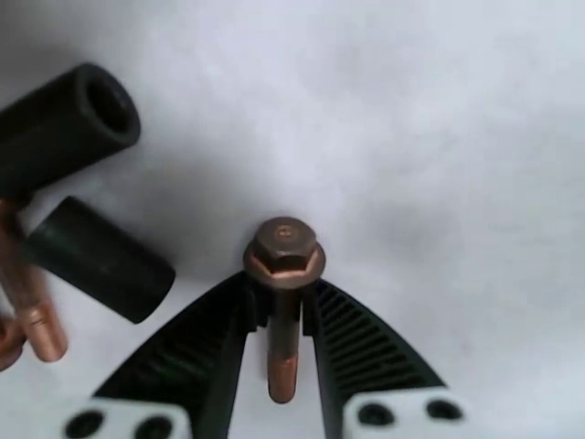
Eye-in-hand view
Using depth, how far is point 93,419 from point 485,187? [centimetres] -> 10.3 cm
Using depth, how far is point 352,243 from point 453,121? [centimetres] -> 4.2 cm
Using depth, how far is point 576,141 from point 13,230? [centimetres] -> 14.8 cm
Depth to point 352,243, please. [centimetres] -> 12.0 cm
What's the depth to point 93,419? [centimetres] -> 7.4 cm
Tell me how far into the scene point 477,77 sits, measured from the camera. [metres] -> 0.095 m
